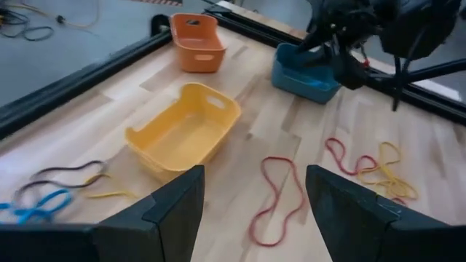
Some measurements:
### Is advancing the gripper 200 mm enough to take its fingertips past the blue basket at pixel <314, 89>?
No.

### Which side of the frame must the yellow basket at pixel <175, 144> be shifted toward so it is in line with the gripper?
Right.

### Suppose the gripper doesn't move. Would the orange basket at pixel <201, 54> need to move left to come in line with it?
No.

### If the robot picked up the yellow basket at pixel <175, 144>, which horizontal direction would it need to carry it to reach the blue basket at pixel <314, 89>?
Right.

